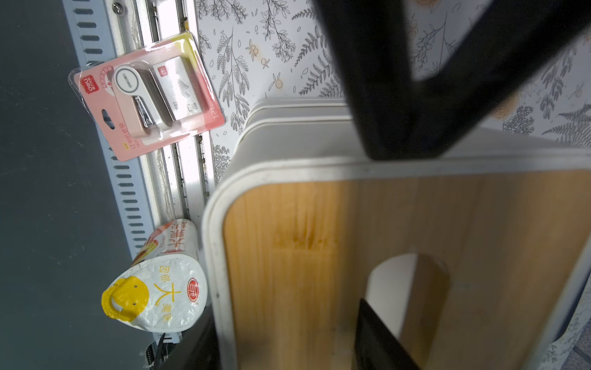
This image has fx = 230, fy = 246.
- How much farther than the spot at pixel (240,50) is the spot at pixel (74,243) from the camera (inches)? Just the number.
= 2.0
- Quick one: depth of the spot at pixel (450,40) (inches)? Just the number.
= 11.2
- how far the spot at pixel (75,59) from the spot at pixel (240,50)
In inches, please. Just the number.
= 6.9
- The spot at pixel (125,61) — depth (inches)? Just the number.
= 9.5
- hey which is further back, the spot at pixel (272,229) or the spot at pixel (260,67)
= spot at pixel (260,67)
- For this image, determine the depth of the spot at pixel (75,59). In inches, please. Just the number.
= 9.4
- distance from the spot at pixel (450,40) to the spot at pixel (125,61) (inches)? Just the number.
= 14.6
